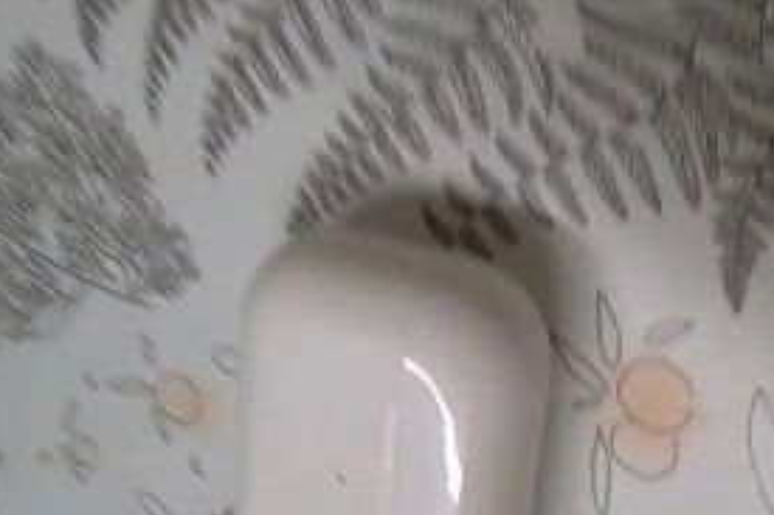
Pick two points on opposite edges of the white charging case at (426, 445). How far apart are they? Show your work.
Physical size ≈ 4.1 cm
Edge pixels: (244, 420), (539, 462)
Apparent size = √((539 − 244)² + (462 − 420)²) = 298 px
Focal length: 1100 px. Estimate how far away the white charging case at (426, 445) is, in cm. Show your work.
Distance from the camera = focal length × physical size / apparent size = 1100 × 4.1 / 298 = 15.1 cm
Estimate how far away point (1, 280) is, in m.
0.19
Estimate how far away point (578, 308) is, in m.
0.15
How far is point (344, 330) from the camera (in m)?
0.14
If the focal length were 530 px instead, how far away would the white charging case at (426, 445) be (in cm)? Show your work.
Distance from the camera = focal length × physical size / apparent size = 530 × 4.1 / 298 = 7.3 cm
